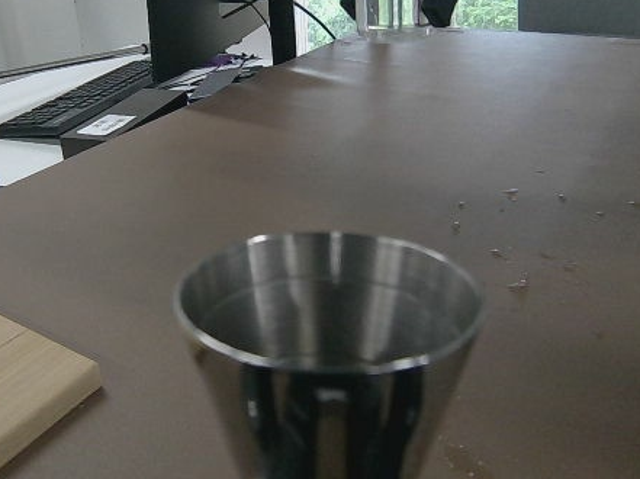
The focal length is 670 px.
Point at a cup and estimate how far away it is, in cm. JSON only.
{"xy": [338, 410], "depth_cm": 16.8}
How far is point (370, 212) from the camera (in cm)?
58.1
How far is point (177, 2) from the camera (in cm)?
90.2
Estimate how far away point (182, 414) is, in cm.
37.0
